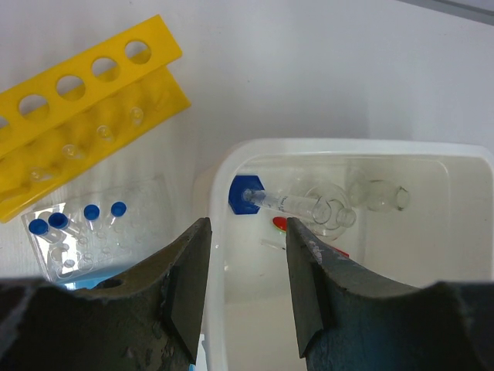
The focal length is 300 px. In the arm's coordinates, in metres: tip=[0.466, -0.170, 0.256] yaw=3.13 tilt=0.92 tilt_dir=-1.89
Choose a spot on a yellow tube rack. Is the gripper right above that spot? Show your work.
Yellow tube rack: at (69, 116)
Where the gripper would land: (214, 211)
Error right in the picture ~ -0.100 m
Error up in the picture ~ 0.075 m
Picture right, in the arm's axes = (cos(yaw), sin(yaw)) = (cos(3.13), sin(3.13)) = (-1.000, 0.012)
Picture up, in the arm's axes = (-sin(yaw), cos(yaw)) = (-0.012, -1.000)
Move = error right * picture right + error up * picture up = -0.100 * (-1.000, 0.012) + 0.075 * (-0.012, -1.000) = (0.099, -0.076) m
Target = tip + move = (0.466, -0.170) + (0.099, -0.076) = (0.565, -0.246) m
Length of the move = sqrt(0.099**2 + (-0.076)**2) = 0.125 m
Lined up (within 0.02 m)? 0.125 >= 0.02, so no
